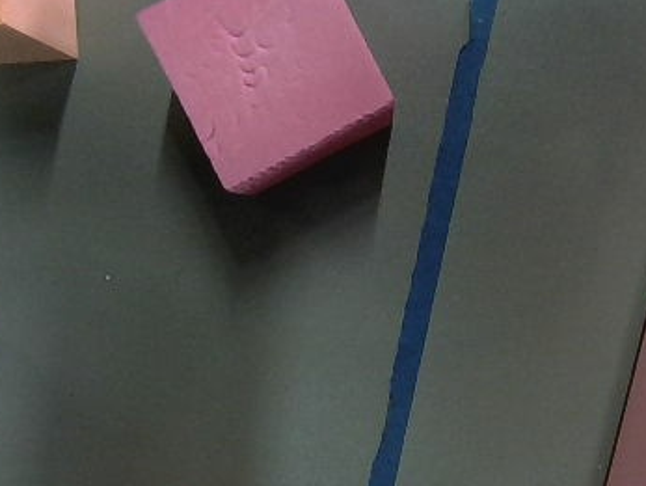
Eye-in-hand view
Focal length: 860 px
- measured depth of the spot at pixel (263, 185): 308 millimetres
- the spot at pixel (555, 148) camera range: 317 millimetres
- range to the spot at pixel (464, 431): 325 millimetres
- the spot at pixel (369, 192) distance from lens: 323 millimetres
